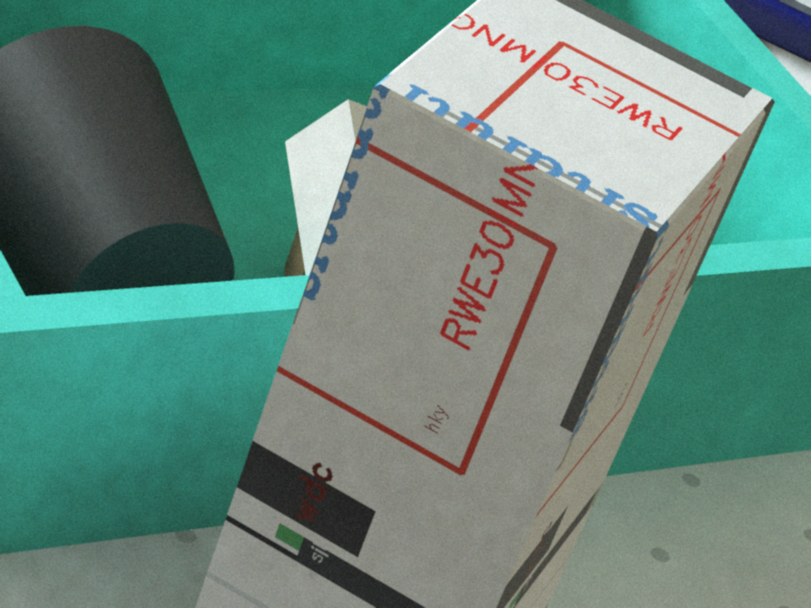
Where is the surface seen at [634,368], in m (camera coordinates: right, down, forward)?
(0.049, 0.014, 0.571)

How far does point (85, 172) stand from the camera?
0.699 m

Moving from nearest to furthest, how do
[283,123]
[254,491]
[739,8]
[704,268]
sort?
[254,491], [704,268], [283,123], [739,8]

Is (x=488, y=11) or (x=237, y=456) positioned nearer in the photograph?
(x=488, y=11)

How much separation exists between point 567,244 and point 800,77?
494 mm

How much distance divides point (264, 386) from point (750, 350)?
6.27 inches

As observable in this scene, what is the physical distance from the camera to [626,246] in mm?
509

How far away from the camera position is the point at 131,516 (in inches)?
26.78

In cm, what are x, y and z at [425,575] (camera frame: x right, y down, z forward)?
(0.4, 5.8, 56.8)

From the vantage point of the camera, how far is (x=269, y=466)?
1.881 ft

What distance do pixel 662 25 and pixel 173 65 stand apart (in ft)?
0.523

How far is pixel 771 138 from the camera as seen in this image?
0.819 m

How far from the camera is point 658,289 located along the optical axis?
1.780 ft

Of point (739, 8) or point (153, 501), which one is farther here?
point (739, 8)

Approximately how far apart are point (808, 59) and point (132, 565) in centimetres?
42.1

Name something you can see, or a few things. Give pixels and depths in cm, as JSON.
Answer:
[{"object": "cup", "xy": [98, 171], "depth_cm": 69.9}]

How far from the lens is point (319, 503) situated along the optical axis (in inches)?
22.51

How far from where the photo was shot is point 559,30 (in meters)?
0.556
